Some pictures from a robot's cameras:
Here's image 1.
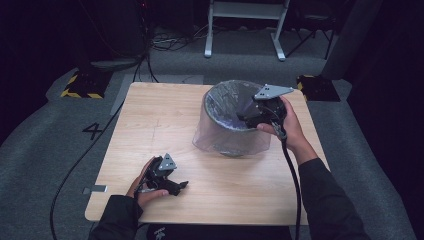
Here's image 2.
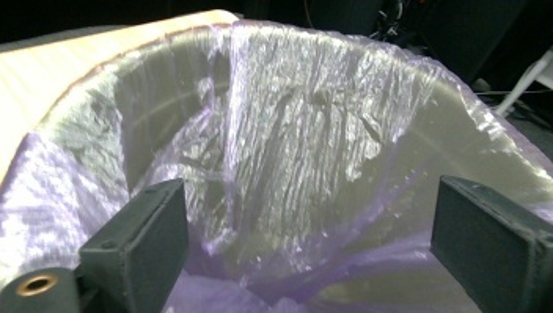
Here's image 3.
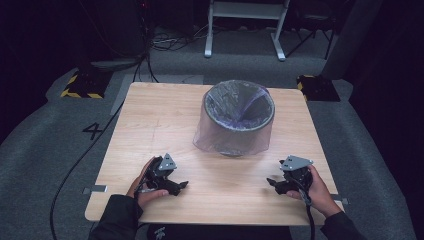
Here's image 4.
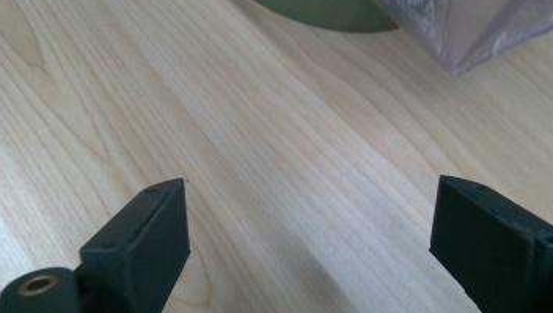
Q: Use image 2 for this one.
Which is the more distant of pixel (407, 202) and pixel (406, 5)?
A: It's pixel (406, 5).
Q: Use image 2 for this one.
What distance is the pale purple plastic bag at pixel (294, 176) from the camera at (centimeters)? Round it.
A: That's 17 centimeters.
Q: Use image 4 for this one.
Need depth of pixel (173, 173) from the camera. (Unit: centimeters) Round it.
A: 14 centimeters or so.
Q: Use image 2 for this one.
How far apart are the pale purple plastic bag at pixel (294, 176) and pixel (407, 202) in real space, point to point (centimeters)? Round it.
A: Approximately 6 centimeters.
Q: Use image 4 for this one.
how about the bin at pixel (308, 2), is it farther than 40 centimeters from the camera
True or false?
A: False
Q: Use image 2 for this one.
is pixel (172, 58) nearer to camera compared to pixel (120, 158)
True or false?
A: False
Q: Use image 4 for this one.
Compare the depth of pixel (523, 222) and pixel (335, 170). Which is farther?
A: Pixel (335, 170) sits farther back.
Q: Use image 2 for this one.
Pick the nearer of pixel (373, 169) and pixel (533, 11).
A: Pixel (373, 169) is the nearer one.
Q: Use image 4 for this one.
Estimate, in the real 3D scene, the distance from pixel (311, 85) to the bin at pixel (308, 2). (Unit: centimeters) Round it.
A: It comes to 4 centimeters.
